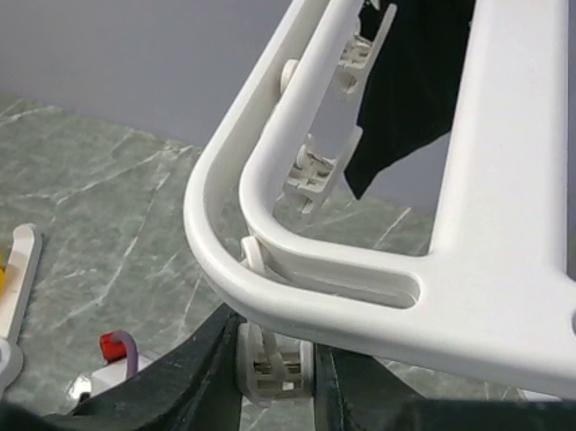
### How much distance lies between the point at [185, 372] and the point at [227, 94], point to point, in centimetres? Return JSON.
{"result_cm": 61.9}

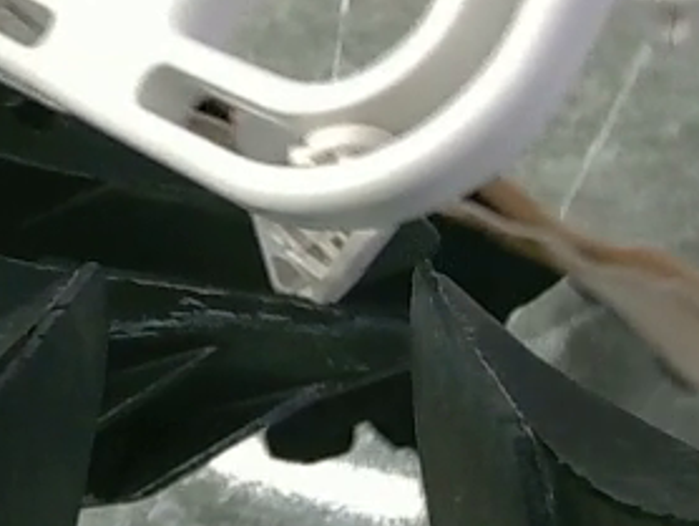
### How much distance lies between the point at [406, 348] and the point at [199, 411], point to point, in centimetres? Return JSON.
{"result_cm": 4.5}

